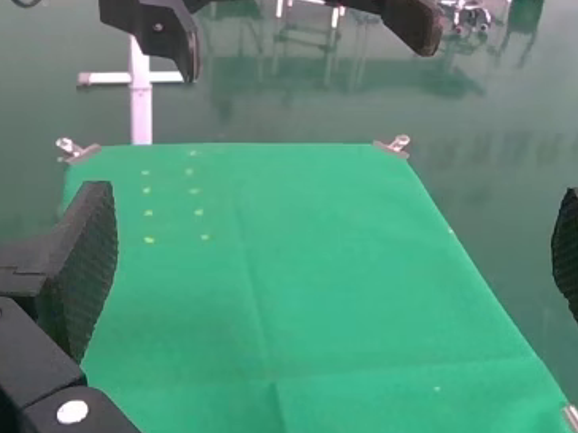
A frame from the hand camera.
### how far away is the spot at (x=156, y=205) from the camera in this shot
roughly 110.3 cm

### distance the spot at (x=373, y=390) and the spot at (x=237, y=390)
roughly 15.6 cm

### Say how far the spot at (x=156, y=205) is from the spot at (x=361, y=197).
roughly 32.9 cm

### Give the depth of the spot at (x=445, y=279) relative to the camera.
roughly 96.8 cm

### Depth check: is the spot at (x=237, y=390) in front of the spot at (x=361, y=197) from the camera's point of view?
yes

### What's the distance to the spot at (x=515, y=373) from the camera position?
roughly 83.2 cm

